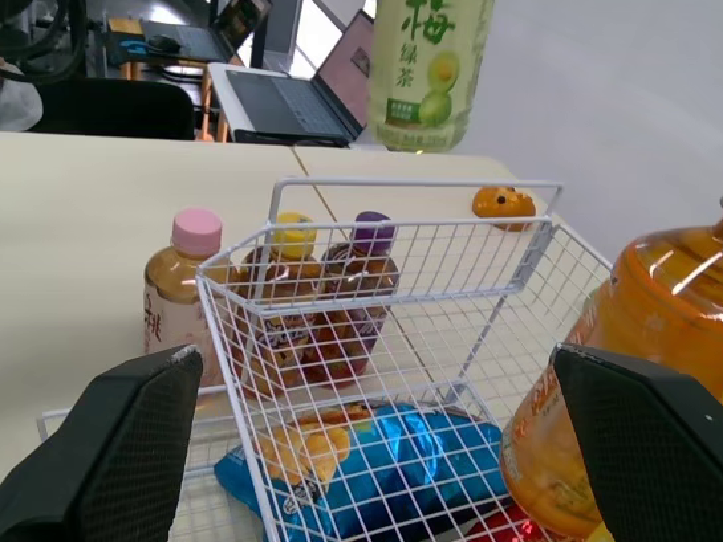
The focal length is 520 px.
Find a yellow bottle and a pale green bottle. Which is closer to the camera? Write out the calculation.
Yellow bottle: pixel (679, 304), depth ≈ 15.3 cm
Pale green bottle: pixel (429, 32), depth ≈ 28.8 cm
Depths: 15.3 < 28.8
Closer: yellow bottle
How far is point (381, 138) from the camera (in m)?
0.328
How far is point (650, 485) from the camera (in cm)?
7.3
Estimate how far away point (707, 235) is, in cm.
15.9
